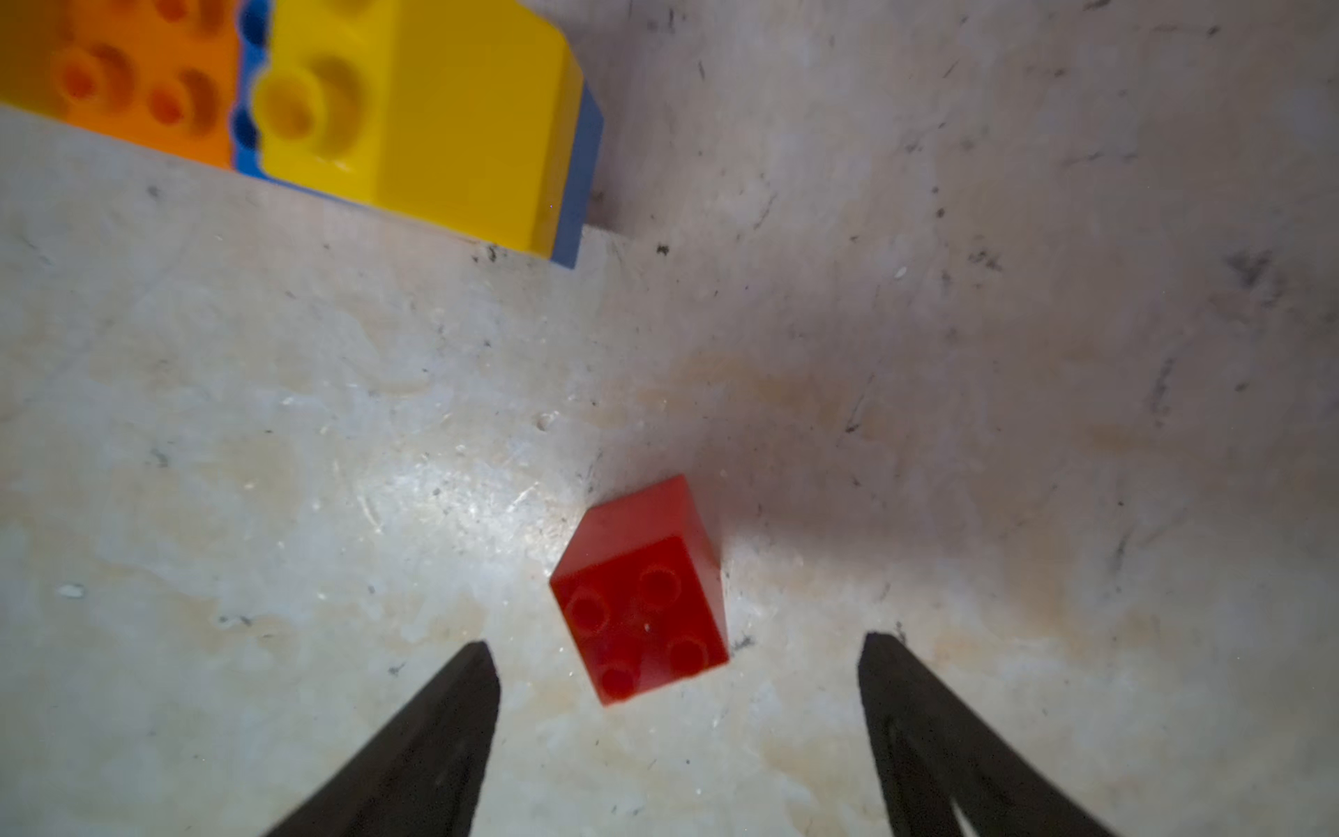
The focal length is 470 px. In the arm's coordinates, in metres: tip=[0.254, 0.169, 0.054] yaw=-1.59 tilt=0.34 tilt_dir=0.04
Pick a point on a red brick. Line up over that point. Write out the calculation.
Red brick: at (640, 590)
Spot straight below the gripper: (677, 657)
Offset right in the image: about -0.008 m
Offset up in the image: about 0.015 m
Image right, in the arm's axes = (cos(yaw), sin(yaw)) = (cos(-1.59), sin(-1.59)) = (-0.019, -1.000)
Image up, in the arm's axes = (-sin(yaw), cos(yaw)) = (1.000, -0.019)
Move = offset right * image right + offset up * image up = -0.008 * (-0.019, -1.000) + 0.015 * (1.000, -0.019) = (0.015, 0.008) m
Target = tip + move = (0.254, 0.169) + (0.015, 0.008) = (0.269, 0.177) m
Length of the move = sqrt(0.015^2 + 0.008^2) = 0.017 m
Lined up before moving (within 0.02 m)? 0.017 < 0.02, so yes
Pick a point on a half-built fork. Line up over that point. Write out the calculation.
Half-built fork: at (406, 110)
Spot straight below the gripper: (677, 657)
Offset right in the image: about -0.037 m
Offset up in the image: about 0.091 m
Image right, in the arm's axes = (cos(yaw), sin(yaw)) = (cos(-1.59), sin(-1.59)) = (-0.019, -1.000)
Image up, in the arm's axes = (-sin(yaw), cos(yaw)) = (1.000, -0.019)
Move = offset right * image right + offset up * image up = -0.037 * (-0.019, -1.000) + 0.091 * (1.000, -0.019) = (0.092, 0.035) m
Target = tip + move = (0.254, 0.169) + (0.092, 0.035) = (0.346, 0.204) m
Length of the move = sqrt(0.092^2 + 0.035^2) = 0.098 m
Lined up before moving (within 0.02 m)? 0.098 >= 0.02, so no
